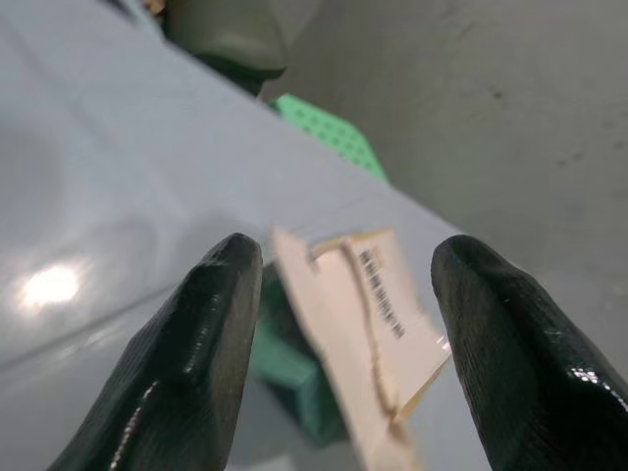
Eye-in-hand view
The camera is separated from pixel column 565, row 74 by 78.1 cm.
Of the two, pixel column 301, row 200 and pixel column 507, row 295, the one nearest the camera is pixel column 507, row 295.
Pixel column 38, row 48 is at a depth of 19.1 cm.
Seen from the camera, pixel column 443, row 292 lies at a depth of 10.0 cm.
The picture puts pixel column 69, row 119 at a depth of 18.1 cm.
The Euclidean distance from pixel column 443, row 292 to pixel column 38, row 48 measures 21.4 cm.
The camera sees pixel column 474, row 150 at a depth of 82.2 cm.
